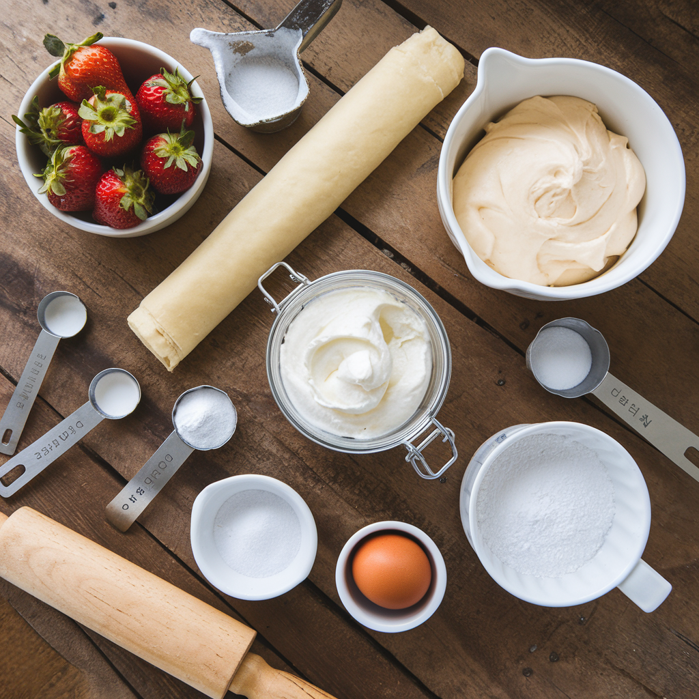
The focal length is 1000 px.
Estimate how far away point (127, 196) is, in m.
0.552
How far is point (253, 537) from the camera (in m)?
0.589
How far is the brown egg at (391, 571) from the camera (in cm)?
58.0
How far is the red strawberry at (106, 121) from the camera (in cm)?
53.6
